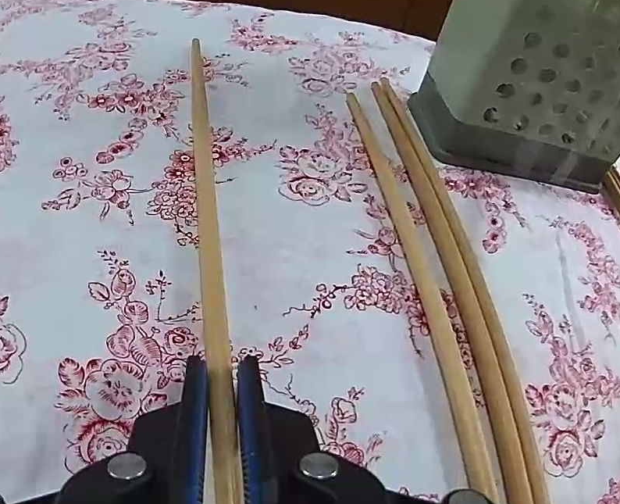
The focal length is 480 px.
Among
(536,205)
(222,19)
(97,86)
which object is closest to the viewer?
(97,86)

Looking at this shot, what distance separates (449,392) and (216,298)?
7.9 centimetres

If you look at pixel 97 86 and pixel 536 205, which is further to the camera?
pixel 536 205

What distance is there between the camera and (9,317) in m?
0.120

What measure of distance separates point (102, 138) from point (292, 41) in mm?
137

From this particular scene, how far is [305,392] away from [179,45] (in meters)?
0.191

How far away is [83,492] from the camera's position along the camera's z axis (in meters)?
0.065

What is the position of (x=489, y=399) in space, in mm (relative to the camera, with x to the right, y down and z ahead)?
(60, 47, 146)

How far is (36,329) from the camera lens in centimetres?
12.1

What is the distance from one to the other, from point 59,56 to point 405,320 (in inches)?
8.04

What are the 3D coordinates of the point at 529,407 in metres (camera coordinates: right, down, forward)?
(0.079, 0.053, 0.150)

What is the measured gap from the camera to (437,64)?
22.6 centimetres

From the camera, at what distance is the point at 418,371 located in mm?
148

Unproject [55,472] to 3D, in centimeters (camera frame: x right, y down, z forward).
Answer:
(-6.1, 5.6, 9.8)

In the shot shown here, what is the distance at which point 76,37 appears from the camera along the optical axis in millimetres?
219

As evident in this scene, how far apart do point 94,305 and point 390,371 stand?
0.092m

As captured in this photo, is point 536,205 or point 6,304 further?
point 536,205

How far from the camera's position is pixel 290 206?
17.9 cm

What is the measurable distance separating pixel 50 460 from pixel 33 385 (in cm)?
2.2

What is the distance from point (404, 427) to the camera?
0.134m

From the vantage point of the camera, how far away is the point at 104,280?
0.137 meters

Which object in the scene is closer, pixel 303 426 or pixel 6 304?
pixel 303 426

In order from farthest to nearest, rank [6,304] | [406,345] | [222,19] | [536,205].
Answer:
1. [222,19]
2. [536,205]
3. [406,345]
4. [6,304]
